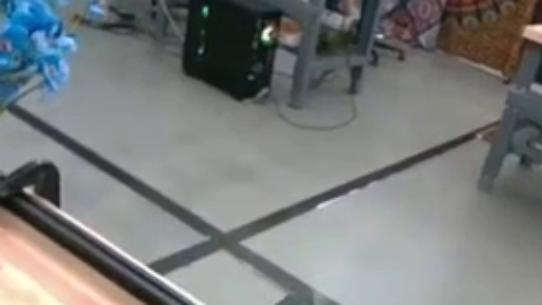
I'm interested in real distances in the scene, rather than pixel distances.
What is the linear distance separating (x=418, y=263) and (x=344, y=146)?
3.227 feet

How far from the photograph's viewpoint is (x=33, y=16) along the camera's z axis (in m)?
0.486

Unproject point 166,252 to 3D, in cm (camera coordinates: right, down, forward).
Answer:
(-33.2, 33.3, 215.1)

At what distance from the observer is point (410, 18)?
5364 millimetres

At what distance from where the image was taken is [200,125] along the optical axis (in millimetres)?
3112

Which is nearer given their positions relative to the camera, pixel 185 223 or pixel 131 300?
pixel 131 300

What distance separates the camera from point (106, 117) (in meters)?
3.003

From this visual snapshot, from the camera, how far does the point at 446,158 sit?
326.3 cm

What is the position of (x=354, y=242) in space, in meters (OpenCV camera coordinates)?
(0.325, 0.346, 2.380)

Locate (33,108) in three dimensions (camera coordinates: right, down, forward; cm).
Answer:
(-98.7, -17.6, 298.0)

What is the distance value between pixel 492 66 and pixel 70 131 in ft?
11.568

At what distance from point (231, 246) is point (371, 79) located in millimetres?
2311

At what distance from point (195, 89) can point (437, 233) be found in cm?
159.3

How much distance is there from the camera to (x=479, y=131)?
374.4cm

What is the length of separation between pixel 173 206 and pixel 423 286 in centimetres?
96.3

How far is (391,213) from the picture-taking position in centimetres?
262.7

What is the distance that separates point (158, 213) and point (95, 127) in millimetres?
722

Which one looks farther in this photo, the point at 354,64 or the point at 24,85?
the point at 354,64

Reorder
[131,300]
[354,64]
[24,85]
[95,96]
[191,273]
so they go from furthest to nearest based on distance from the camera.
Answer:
1. [354,64]
2. [95,96]
3. [191,273]
4. [131,300]
5. [24,85]

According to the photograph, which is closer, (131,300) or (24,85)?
(24,85)

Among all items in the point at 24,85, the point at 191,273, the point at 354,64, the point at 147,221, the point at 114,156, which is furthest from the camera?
the point at 354,64

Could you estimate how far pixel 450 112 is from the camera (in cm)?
397.1

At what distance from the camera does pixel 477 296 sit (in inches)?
85.37
